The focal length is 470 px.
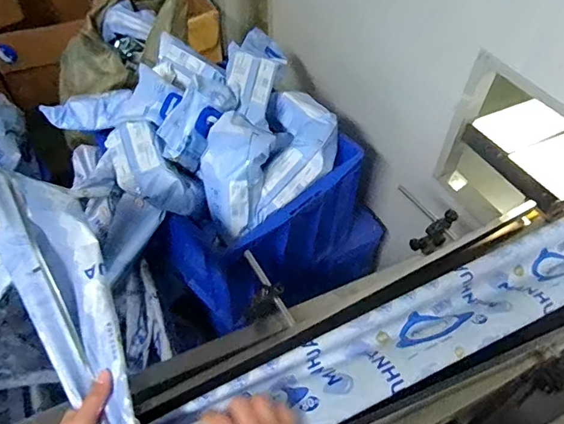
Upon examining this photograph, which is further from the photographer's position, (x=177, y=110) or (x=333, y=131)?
(x=333, y=131)

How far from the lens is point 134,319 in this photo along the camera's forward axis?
131.2 cm

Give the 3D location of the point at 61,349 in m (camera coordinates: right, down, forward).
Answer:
(-0.247, 0.154, 0.521)

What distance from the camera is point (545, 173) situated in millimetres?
979

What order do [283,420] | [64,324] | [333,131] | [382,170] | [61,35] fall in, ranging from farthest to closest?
[61,35] → [382,170] → [333,131] → [64,324] → [283,420]

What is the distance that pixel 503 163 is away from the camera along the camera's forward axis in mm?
1046

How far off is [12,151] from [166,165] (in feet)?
2.578

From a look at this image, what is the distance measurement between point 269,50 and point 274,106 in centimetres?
26.3

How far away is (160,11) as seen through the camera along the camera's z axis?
1514 mm

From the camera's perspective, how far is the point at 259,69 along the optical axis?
1133 millimetres

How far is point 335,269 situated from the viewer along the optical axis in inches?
53.54

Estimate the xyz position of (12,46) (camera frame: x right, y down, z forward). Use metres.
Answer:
(-1.184, -0.727, 2.051)

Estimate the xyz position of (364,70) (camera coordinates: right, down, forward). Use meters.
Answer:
(0.329, -0.560, 1.852)

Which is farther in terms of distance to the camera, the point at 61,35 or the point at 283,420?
the point at 61,35

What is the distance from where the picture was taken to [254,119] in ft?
3.562

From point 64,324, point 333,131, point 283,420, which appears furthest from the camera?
point 333,131

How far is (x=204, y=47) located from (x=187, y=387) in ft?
6.462

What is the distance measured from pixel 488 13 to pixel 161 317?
4.590 feet

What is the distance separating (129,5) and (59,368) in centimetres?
140.6

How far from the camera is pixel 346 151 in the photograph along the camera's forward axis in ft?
3.795

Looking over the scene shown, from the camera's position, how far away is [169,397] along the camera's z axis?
619 millimetres

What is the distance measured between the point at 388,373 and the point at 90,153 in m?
1.095

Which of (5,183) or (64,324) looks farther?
(5,183)
